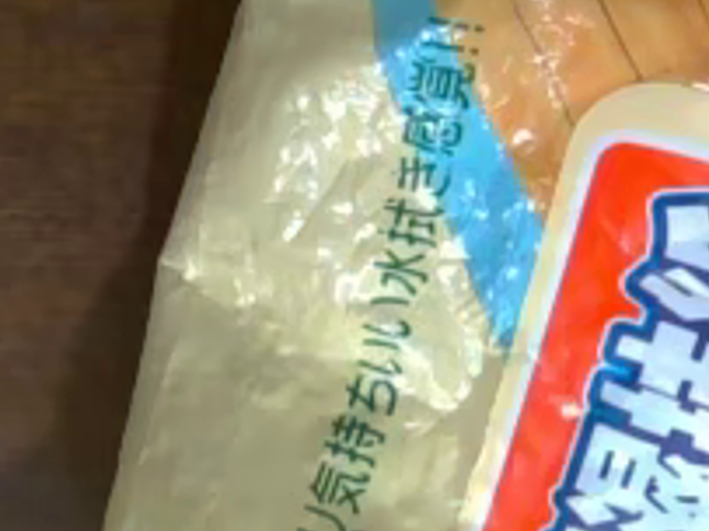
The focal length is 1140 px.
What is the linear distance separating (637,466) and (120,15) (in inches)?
3.59

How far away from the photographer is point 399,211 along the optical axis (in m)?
0.14

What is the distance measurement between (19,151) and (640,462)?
0.10 metres

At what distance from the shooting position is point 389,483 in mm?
148

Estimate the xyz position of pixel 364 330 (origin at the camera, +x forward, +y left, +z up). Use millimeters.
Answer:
(145, -1, -8)

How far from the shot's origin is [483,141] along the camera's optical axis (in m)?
0.14

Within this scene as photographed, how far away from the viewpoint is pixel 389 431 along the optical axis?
0.481ft

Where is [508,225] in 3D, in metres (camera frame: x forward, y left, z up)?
(0.138, -0.018, 0.005)

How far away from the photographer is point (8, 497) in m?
0.18

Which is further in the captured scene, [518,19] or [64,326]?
[64,326]

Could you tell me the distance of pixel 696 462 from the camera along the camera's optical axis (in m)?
0.14

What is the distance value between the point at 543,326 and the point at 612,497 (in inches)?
0.92

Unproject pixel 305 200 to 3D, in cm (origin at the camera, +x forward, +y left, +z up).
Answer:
(14.0, 0.6, 0.8)

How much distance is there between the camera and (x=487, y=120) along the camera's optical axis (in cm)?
13.4

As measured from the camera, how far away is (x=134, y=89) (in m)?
0.16

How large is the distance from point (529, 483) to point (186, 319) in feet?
0.16

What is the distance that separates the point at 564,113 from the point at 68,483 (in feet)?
0.33

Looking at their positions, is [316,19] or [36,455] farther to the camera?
[36,455]

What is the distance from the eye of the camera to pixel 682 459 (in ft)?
0.47

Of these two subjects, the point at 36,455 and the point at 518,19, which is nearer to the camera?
the point at 518,19

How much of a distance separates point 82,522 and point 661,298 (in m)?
0.10
